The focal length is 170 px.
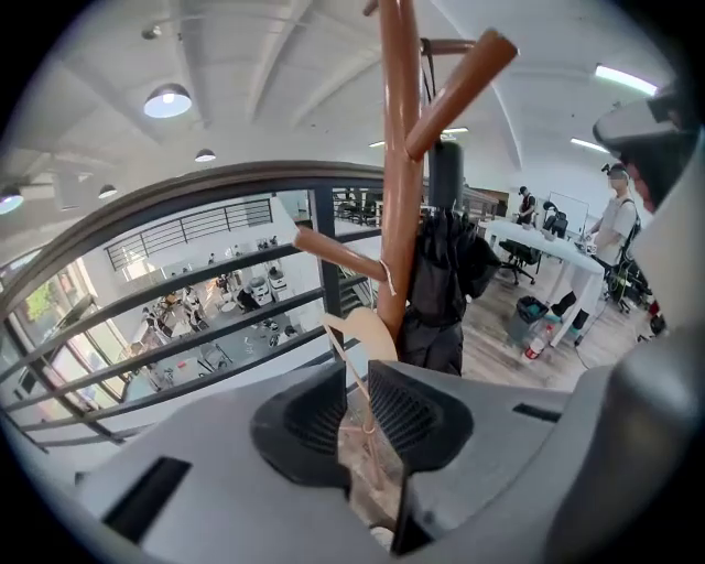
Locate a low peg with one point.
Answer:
(337, 252)

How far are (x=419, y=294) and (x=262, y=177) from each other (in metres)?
0.403

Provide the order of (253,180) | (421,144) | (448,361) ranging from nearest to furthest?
(421,144), (448,361), (253,180)

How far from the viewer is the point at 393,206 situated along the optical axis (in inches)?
5.24

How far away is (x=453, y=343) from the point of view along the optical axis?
164mm

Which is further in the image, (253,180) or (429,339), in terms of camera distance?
(253,180)

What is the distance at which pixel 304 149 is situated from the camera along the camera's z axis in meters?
4.888

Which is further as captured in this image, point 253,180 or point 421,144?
point 253,180

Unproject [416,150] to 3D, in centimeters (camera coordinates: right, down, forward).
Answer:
(4.9, -10.2, 10.7)

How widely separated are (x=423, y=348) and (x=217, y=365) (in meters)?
4.677

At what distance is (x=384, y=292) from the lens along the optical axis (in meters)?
0.166

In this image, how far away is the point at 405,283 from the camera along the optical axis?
160 millimetres

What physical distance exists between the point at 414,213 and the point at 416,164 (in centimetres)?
4.1

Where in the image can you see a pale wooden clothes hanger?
(360, 332)

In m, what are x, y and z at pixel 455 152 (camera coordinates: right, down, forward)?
(0.092, -0.117, 0.116)

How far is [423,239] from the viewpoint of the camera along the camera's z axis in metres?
0.146

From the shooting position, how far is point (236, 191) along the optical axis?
0.300m

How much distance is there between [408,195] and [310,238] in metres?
0.087

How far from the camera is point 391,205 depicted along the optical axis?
13.4cm

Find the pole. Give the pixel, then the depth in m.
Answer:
(402, 165), 0.116 m
